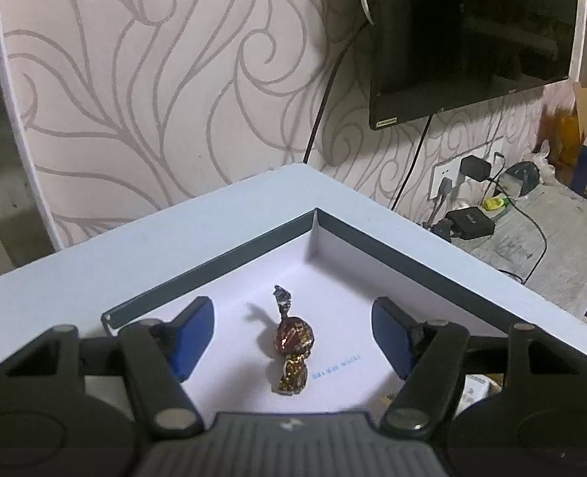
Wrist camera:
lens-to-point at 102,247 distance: 12.3 inches.
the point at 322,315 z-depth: 9.8 inches.
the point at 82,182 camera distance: 16.1 inches.
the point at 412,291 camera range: 9.2 inches.
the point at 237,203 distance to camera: 14.4 inches.
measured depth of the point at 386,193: 29.0 inches.
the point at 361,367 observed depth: 8.5 inches.
